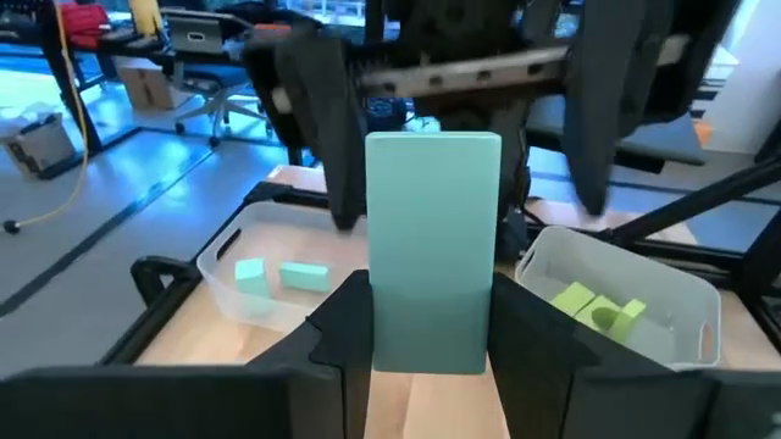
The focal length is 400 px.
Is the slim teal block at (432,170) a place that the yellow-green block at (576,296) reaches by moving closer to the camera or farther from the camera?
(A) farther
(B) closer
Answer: (B)
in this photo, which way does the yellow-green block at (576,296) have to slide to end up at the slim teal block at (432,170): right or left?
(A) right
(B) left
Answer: (B)
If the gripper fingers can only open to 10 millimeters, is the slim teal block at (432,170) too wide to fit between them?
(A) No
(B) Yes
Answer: (B)
